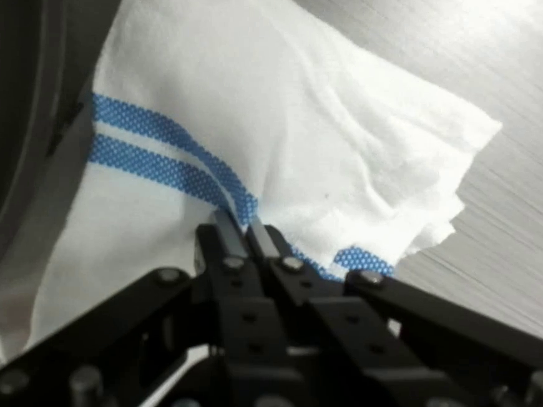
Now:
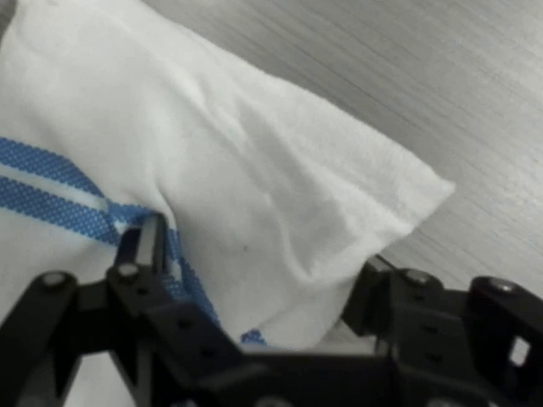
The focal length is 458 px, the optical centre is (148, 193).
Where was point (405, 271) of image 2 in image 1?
on the gripper
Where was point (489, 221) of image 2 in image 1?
[505, 142]
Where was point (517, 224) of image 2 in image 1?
[524, 142]
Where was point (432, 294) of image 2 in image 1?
on the gripper
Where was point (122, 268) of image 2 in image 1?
on the gripper
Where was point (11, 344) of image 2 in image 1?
on the gripper
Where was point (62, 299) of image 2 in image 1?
on the gripper
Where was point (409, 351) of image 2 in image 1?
on the gripper
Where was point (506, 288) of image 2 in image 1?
on the gripper
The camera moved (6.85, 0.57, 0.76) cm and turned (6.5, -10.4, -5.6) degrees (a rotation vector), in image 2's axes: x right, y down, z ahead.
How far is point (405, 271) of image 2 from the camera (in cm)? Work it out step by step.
In image 1: it moves with the camera, so can't triangulate
Estimated depth ≈ 12.9 cm
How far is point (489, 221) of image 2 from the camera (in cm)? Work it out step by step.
In image 1: (505, 142)
Lens distortion: small
Without the rotation = (505, 142) rotated by (-6.5, 10.4, 5.6) degrees = (663, 236)
Parallax in x = 663 − 489 = 174 px
Pixels from centre = 663 − 148 = 515 px
Depth = (focal length × move right − pixels from centre × move ahead) / parallax = (458 × 6.85 − 515 × 0.76) / 174 = (3137.3 − 391.4) / 174 = 2745.9 / 174 = 15.8 cm
